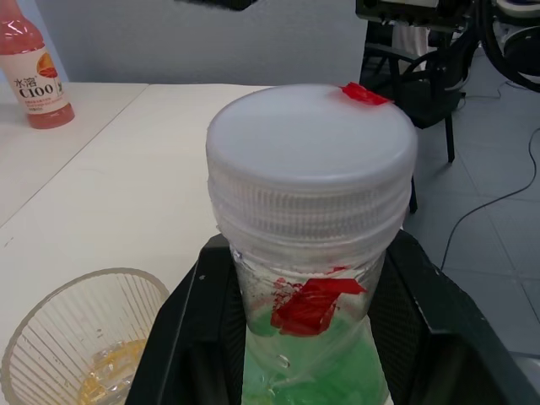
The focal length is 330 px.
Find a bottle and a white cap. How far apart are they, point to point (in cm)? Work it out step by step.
Bottle: at (27, 63), depth: about 43.9 cm
White cap: at (336, 210), depth: about 5.2 cm
Difference in the image plane: about 38.3 cm
Depth difference = 43.9 - 5.2 = 38.7 cm
Straight-line distance = sqrt(difference in the image plane^2 + depth difference^2) = sqrt(38.3^2 + 38.7^2) = 54.4 cm
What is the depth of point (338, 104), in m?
0.066
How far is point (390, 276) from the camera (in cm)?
6.8
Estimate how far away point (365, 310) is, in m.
0.074
